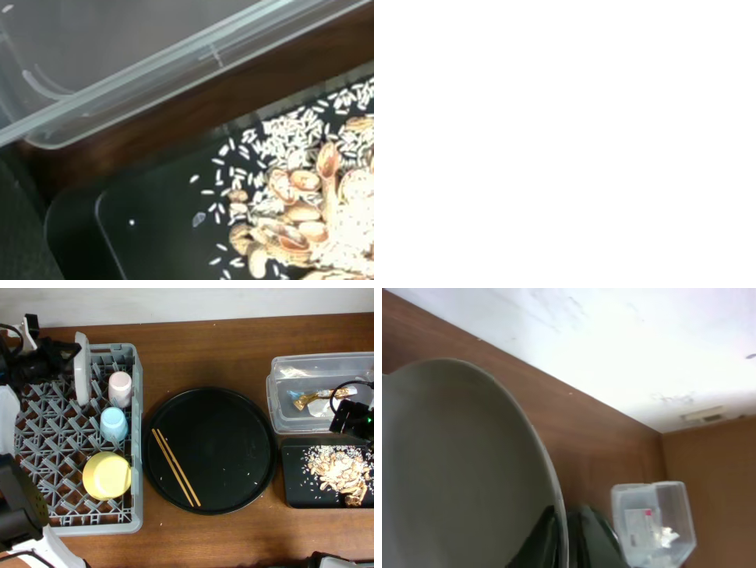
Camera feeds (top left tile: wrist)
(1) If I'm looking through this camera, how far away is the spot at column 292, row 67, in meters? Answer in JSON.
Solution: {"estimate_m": 0.276}
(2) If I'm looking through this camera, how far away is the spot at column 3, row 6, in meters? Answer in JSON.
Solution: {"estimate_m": 0.306}
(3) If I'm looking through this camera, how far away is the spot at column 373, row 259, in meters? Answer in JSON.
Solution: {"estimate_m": 0.270}
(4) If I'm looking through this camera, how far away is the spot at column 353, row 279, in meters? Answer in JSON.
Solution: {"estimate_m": 0.274}
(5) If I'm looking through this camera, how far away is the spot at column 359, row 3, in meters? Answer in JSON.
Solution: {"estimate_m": 0.263}
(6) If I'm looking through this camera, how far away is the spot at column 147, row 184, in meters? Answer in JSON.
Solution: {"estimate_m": 0.300}
